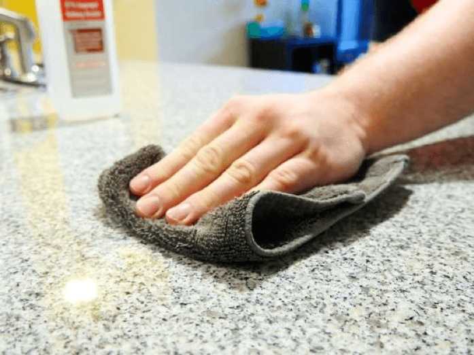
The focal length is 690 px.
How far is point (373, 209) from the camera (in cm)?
56.3
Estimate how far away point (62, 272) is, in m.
0.472
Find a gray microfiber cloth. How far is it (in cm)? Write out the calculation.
Pixel: (247, 213)
Edge pixels: (117, 218), (402, 169)
Span in the image = √((402 − 117)² + (218 − 169)²) = 289 px
Actual span ≈ 21.0 cm
Depth = focal length × actual span / span in the image = 690 × 21.0 / 289 = 50.1 cm
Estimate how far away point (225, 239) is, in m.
0.464
